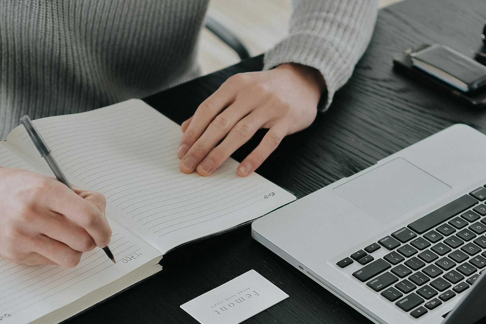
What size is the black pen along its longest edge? approx. 15.6 centimetres
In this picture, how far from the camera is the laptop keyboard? approx. 93.1 centimetres
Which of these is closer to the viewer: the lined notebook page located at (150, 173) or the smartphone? the lined notebook page
